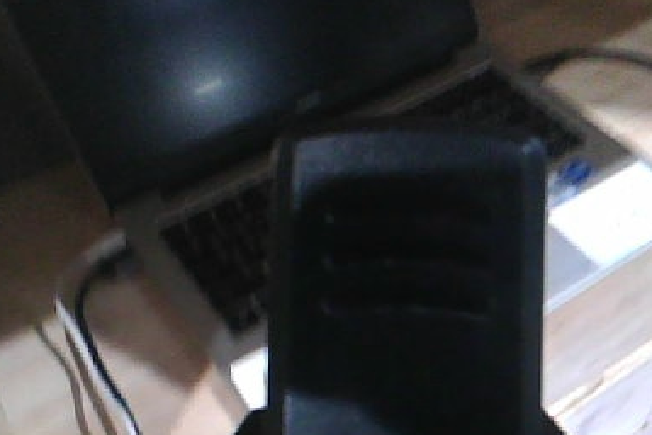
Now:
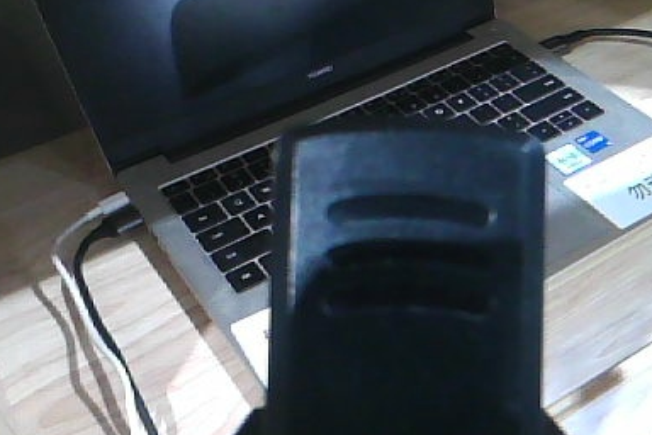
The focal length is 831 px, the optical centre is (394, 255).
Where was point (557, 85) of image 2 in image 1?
[539, 114]
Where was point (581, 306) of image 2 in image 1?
[568, 328]
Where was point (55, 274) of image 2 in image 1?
[56, 316]
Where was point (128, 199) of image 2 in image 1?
[125, 237]
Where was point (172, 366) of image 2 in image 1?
[174, 408]
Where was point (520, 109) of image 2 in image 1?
hidden
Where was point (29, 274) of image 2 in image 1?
[32, 316]
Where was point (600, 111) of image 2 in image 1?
[581, 140]
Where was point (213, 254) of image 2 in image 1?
[210, 292]
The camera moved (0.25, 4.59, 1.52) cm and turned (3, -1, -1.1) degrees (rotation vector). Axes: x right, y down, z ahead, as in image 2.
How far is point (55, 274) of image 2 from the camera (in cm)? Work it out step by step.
Match in image 1: (56, 316)
Lens distortion: small
Corrected for the turn = (56, 316) rotated by (-3, 1, 1.1) degrees = (70, 353)
Parallax in y = 353 - 274 = 79 px
Pixels from centre = 353 - 255 = 98 px
Depth = (focal length · move down - pixels from centre · move ahead) / parallax = (831 · 4.59 - 98 · 1.52) / 79 = (3814.29 - 148.96) / 79 = 3665.33 / 79 = 46.4 cm
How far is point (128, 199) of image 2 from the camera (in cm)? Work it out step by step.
Match in image 1: (125, 237)
Lens distortion: small
Corrected for the turn = (125, 237) rotated by (-3, 1, 1.1) degrees = (141, 276)
Parallax in y = 276 - 199 = 77 px
Pixels from centre = 276 - 255 = 21 px
Depth = (focal length · move down - pixels from centre · move ahead) / parallax = (831 · 4.59 - 21 · 1.52) / 77 = (3814.29 - 31.92) / 77 = 3782.37 / 77 = 49.1 cm
